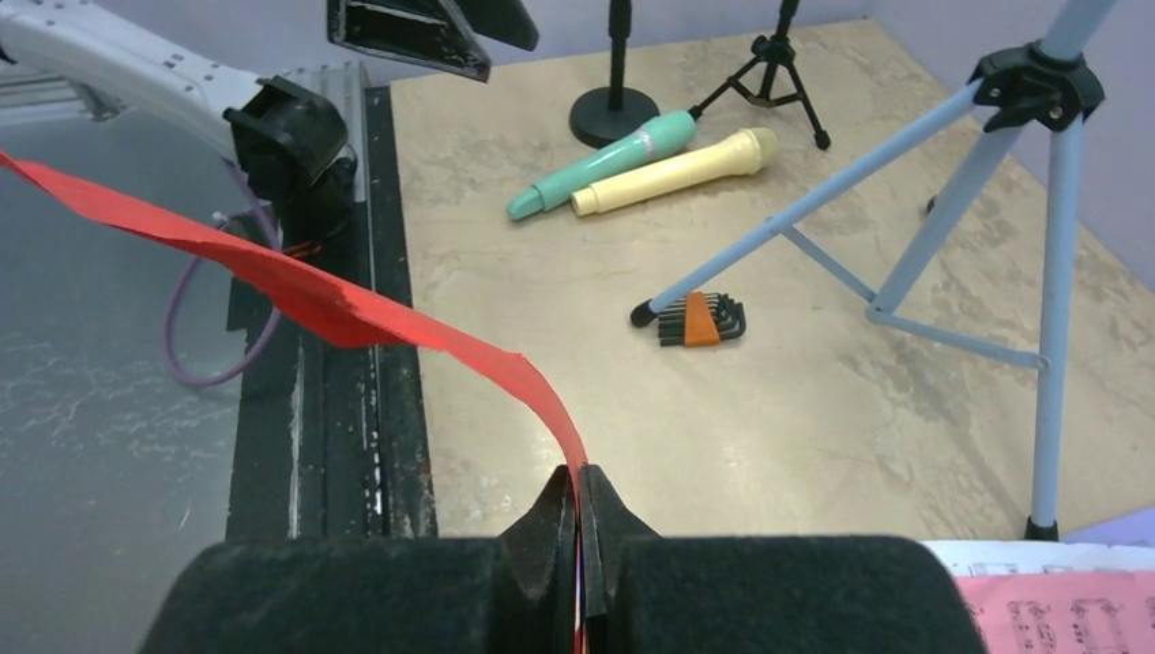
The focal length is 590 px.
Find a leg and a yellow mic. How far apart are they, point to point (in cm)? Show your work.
Leg: pixel (1068, 139), depth ≈ 31.8 cm
Yellow mic: pixel (740, 153), depth ≈ 63.0 cm
Gap across the image ≈ 13.2 cm
Depth gap = 63.0 - 31.8 = 31.2 cm
Total distance = sqrt(gap across the image^2 + depth gap^2) = sqrt(13.2^2 + 31.2^2) = 33.9 cm
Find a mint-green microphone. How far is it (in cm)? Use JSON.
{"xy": [663, 135], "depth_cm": 64.7}
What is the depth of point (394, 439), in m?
0.482
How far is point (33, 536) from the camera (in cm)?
42.5
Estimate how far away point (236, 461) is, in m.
0.459
